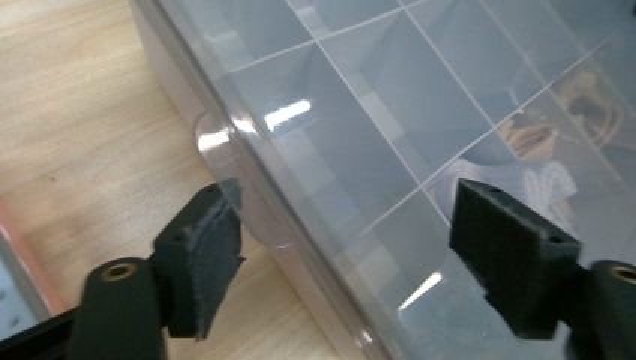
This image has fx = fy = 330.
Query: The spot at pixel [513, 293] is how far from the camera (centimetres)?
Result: ~7.5 centimetres
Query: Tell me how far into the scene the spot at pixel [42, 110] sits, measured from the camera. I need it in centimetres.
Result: ~15.3 centimetres
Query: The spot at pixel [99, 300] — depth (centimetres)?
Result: ~5.6 centimetres
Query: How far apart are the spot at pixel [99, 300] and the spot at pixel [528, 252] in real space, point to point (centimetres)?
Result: ~8.6 centimetres
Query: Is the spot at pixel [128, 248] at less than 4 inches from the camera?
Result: no
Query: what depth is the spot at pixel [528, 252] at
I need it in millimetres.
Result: ~71 millimetres
